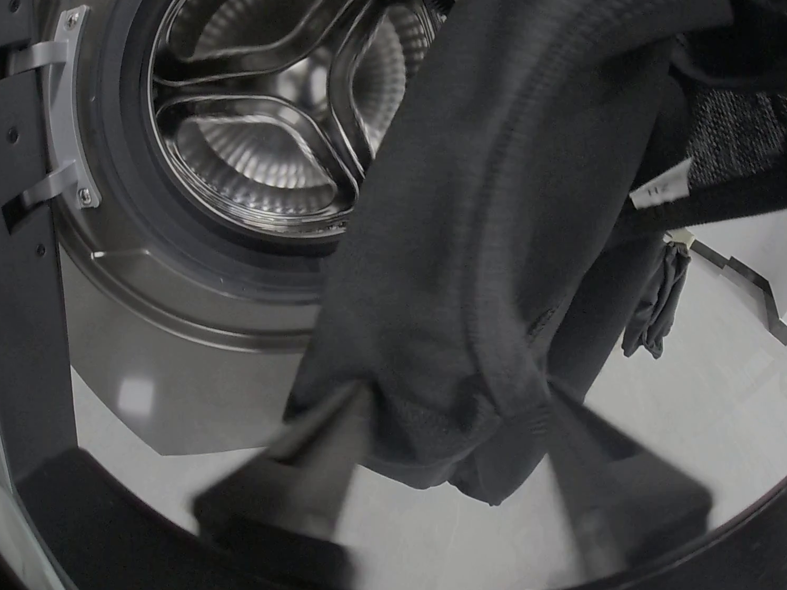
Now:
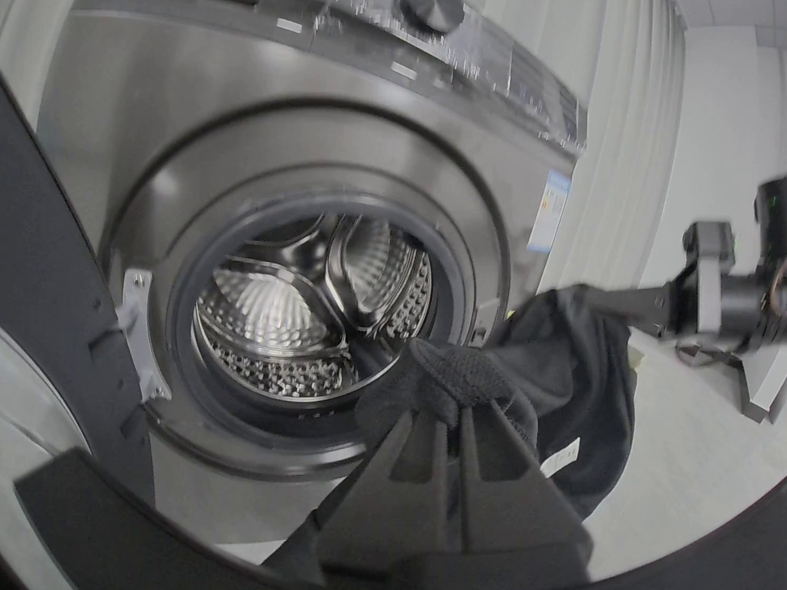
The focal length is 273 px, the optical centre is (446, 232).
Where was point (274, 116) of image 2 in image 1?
out of view
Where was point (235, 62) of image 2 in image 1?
out of view
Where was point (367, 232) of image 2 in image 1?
[379, 64]
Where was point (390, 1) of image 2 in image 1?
out of view
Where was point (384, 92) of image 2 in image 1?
out of view
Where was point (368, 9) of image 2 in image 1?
out of view
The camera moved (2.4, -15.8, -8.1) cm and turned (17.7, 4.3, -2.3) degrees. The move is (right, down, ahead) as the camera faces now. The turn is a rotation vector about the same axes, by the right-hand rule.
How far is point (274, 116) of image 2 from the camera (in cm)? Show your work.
Same point in image 1: out of view, so can't triangulate
Estimated depth ≈ 17.5 cm
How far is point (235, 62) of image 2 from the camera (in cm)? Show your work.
Same point in image 1: out of view, so can't triangulate
Estimated depth ≈ 14.2 cm
